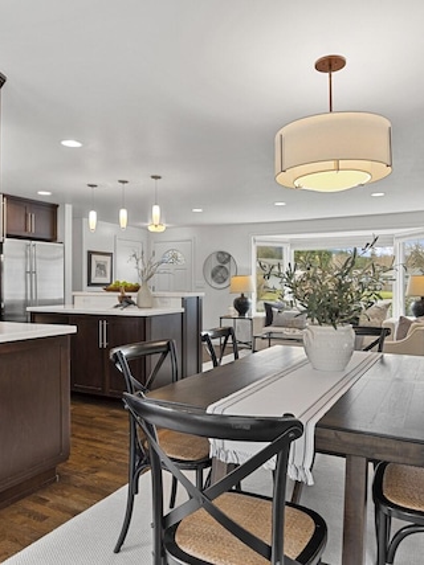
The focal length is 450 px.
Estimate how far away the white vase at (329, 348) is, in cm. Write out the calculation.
Opposite edges: (303, 347), (354, 347)
True size ~ 24.7 cm
Size in pixels = 354 - 303 = 51 px
Distance = focal length * true size / size in pixels = 450 * 24.7 / 51 = 217.9 cm
